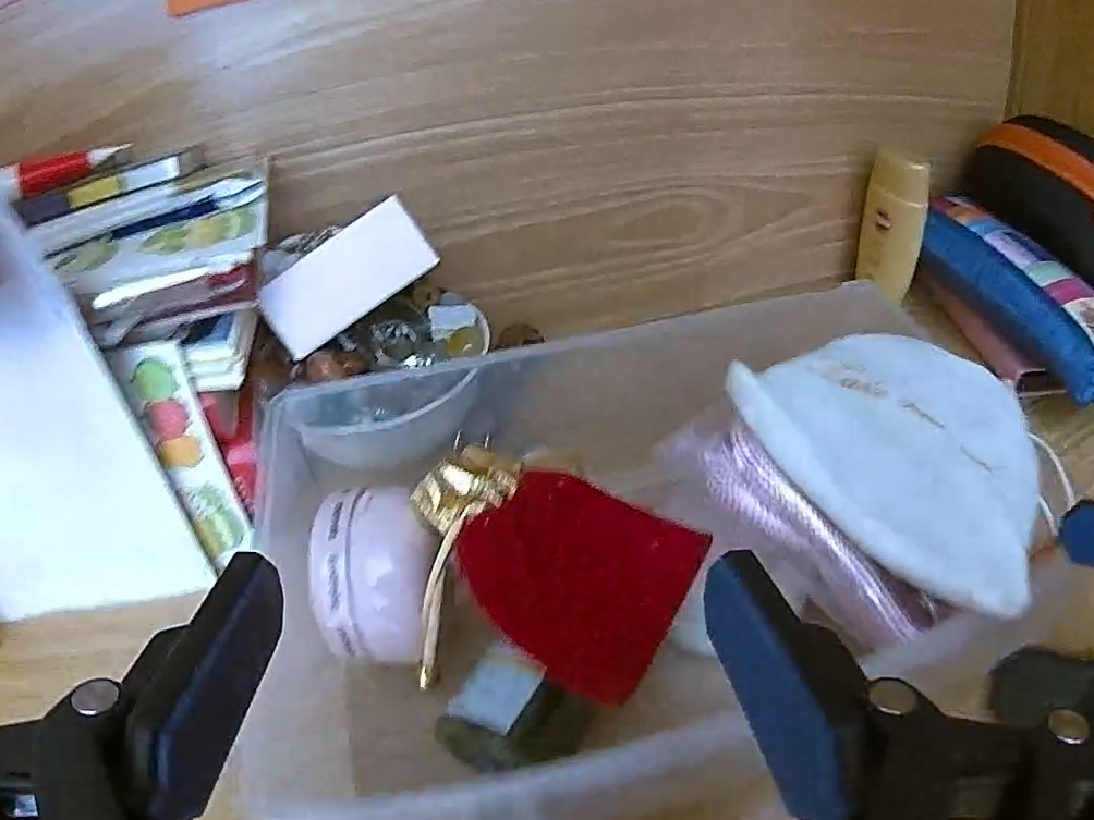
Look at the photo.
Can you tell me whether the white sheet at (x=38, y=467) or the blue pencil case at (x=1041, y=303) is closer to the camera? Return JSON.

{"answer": "white sheet"}

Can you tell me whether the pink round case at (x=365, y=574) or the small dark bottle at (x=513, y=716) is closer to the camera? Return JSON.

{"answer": "small dark bottle"}

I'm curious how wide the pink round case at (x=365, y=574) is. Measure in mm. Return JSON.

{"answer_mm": 37}

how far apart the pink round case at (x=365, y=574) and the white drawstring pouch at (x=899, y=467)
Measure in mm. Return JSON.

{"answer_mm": 161}

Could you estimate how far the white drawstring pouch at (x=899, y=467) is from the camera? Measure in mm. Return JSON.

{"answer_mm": 168}

